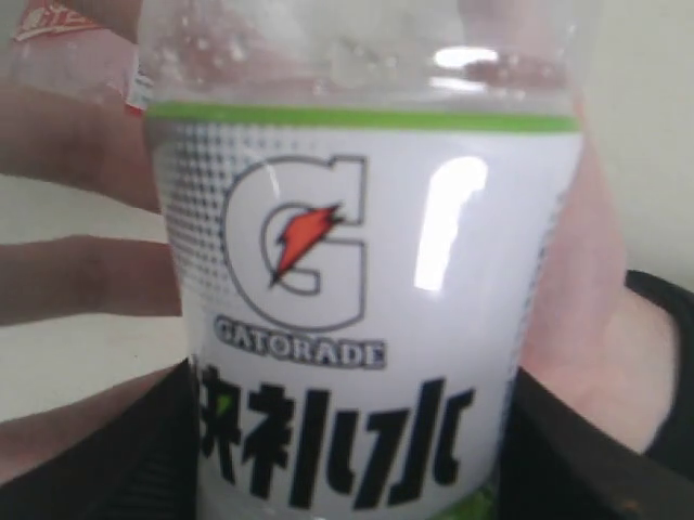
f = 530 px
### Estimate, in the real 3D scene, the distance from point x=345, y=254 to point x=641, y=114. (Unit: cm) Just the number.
26.9

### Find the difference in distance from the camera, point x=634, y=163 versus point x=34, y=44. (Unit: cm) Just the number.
8.2

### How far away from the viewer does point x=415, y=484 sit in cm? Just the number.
7.3

